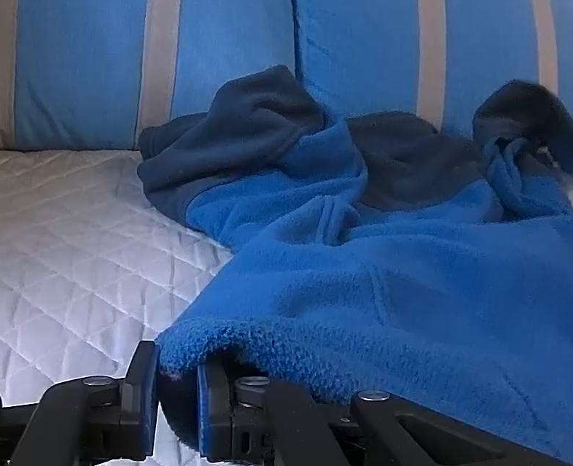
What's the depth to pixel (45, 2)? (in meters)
0.529 meters
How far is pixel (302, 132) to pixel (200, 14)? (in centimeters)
21.4 centimeters
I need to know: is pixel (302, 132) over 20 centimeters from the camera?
yes
